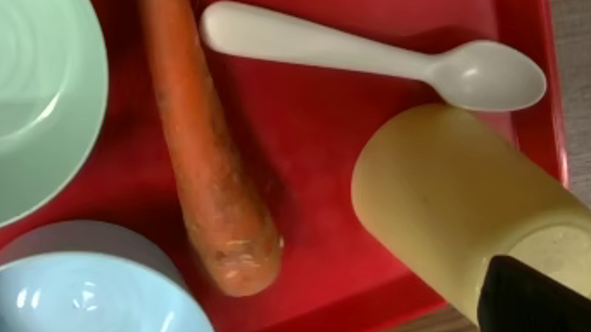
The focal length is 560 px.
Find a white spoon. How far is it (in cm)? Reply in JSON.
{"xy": [486, 78], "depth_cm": 24.8}
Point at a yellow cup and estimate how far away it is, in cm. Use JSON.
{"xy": [460, 204], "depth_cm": 20.2}
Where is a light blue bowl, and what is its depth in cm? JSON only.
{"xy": [76, 324], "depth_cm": 26.9}
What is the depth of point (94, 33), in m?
0.191
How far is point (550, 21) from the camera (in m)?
0.242
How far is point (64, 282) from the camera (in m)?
0.260
